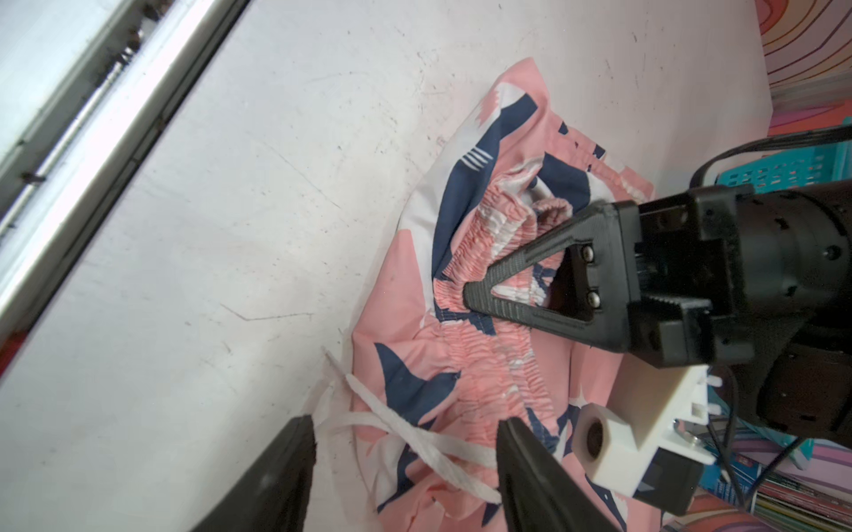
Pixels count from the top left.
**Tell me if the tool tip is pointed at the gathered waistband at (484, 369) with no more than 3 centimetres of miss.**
no

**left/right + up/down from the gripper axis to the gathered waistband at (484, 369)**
right: 3.5 centimetres; down: 2.4 centimetres

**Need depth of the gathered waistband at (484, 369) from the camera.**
15.2 centimetres

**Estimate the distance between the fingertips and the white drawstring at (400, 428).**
4.0 centimetres

